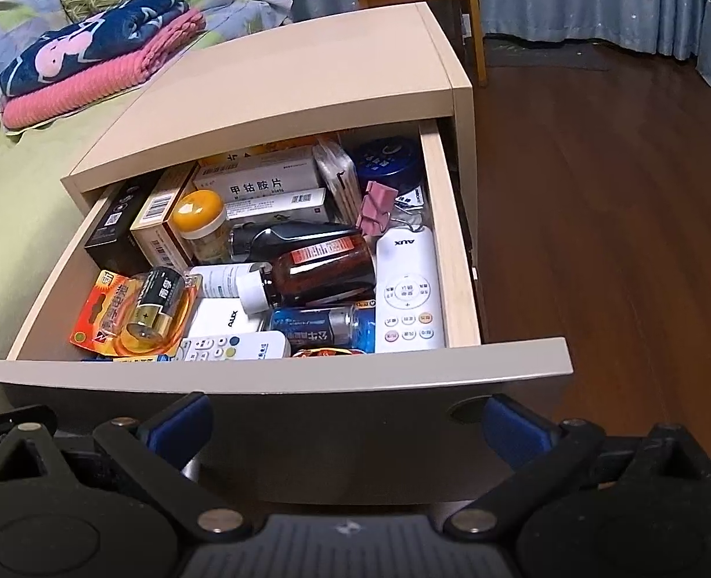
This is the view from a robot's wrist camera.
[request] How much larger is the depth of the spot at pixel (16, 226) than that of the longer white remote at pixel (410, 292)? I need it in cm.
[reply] 15.8
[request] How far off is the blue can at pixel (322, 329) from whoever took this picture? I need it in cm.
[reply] 29.6
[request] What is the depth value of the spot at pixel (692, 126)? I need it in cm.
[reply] 99.9
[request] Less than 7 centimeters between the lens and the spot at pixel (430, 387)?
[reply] No
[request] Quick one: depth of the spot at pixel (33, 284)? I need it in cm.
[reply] 46.1
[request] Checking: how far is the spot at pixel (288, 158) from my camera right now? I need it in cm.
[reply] 37.7
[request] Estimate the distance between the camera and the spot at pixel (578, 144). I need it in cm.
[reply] 100.8
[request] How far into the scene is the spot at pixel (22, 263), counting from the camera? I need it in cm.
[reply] 45.0
